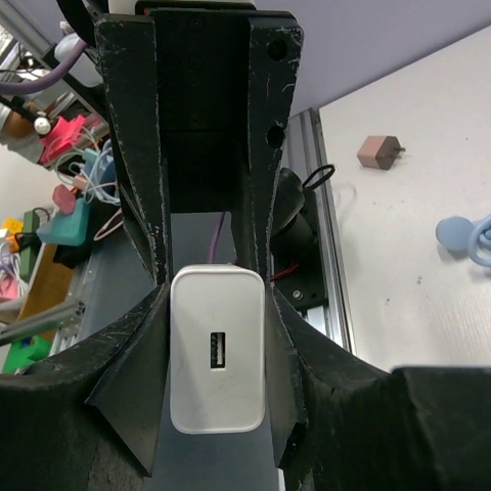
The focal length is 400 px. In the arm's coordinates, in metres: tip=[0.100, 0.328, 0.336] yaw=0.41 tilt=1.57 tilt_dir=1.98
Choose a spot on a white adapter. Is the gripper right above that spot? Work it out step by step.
White adapter: pixel (218, 301)
Going straight down, the gripper lands at: (428, 460)
Error right in the image ~ 0.006 m, after correcting for the viewing angle (in raw pixels, the point is left of the landing spot)
Error up in the image ~ -0.010 m, after correcting for the viewing angle (in raw pixels, the point is above the landing spot)
Image right, in the arm's axes = (cos(yaw), sin(yaw)) = (cos(0.41), sin(0.41)) = (0.917, 0.399)
Image up, in the arm's axes = (-sin(yaw), cos(yaw)) = (-0.399, 0.917)
Move = error right * image right + error up * image up = 0.006 * (0.917, 0.399) + (-0.010) * (-0.399, 0.917) = (0.009, -0.007) m
Goal = tip + move = (0.100, 0.328) + (0.009, -0.007) = (0.109, 0.321) m
Length of the move = sqrt(0.009**2 + (-0.007)**2) = 0.011 m
Lined up (within 0.02 m)? 0.011 < 0.02, so yes
